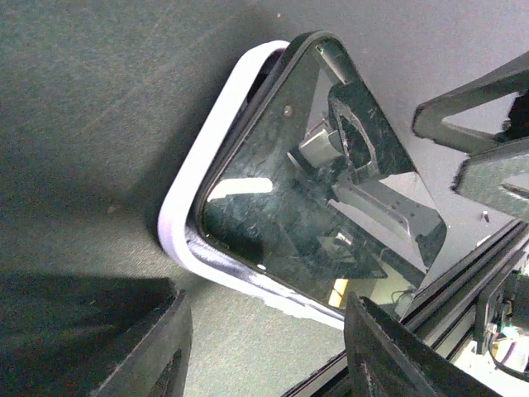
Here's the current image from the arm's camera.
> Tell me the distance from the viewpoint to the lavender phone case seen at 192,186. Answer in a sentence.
Measured from the camera, the lavender phone case seen at 192,186 is 87 mm away.
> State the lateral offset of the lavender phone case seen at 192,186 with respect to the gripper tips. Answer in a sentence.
The side offset from the fingertips to the lavender phone case seen at 192,186 works out to 20 mm left.
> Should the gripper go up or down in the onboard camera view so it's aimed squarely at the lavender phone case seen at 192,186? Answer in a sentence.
In the camera picture, the jaws need to travel toward the lavender phone case seen at 192,186 by going up.
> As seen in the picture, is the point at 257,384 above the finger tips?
No.
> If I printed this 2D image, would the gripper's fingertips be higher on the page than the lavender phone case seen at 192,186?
No.
